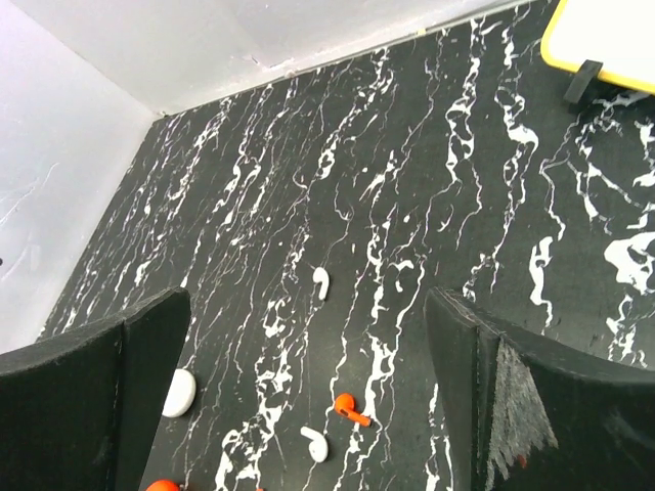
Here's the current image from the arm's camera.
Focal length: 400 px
**Quick sanity check: is the white earbud at (319, 444) closer than 0.4 metres to the end effector tips?**
yes

